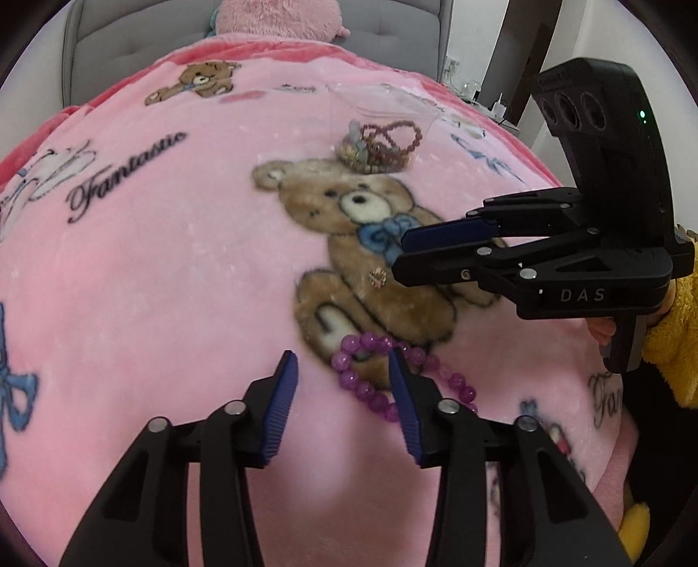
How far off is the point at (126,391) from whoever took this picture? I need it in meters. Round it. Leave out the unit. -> 0.10
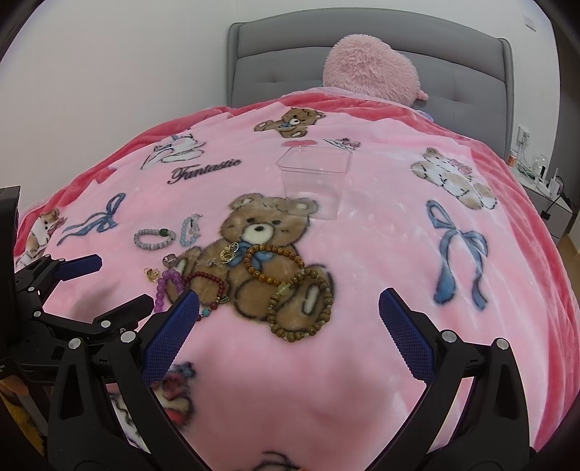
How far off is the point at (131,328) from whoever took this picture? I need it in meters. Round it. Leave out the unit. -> 0.11
